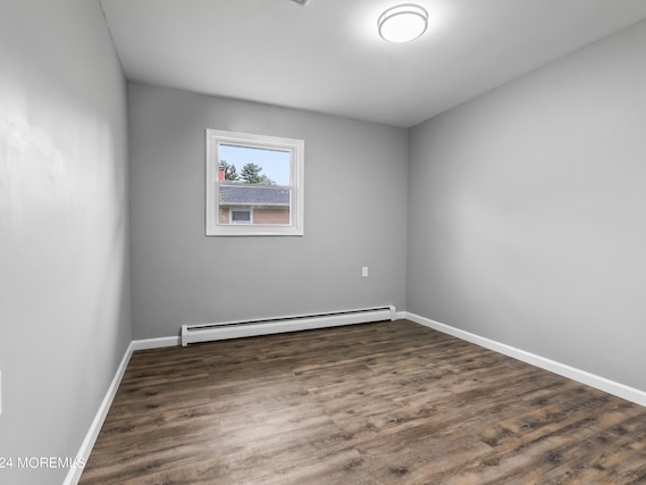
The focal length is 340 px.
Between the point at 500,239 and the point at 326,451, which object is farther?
the point at 500,239

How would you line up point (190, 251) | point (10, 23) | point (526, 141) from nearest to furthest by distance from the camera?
1. point (10, 23)
2. point (526, 141)
3. point (190, 251)

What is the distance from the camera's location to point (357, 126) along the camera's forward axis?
4.18m

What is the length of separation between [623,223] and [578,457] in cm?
156

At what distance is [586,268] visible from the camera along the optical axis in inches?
97.5

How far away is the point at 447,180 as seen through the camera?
379cm

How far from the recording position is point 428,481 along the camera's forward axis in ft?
4.91

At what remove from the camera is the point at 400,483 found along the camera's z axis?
4.87ft

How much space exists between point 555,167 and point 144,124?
11.9 ft

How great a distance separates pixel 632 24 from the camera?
2205mm

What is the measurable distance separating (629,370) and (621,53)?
84.9 inches

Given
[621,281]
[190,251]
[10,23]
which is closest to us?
[10,23]

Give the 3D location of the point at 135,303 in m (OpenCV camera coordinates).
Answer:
(-1.77, 0.58, 3.29)

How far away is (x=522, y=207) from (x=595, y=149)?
0.68m

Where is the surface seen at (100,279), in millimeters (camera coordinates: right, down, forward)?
(-1310, 221, 2062)

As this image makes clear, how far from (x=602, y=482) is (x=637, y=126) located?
2.14 metres

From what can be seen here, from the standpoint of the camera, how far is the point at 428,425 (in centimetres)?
193

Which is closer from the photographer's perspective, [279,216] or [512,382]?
[512,382]

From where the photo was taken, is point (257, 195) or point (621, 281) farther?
point (257, 195)

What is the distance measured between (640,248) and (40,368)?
10.6ft

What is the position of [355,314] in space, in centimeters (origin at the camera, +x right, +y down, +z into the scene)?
(40, 87, 413)

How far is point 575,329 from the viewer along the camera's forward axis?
8.37ft

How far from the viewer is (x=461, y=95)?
3.40 m
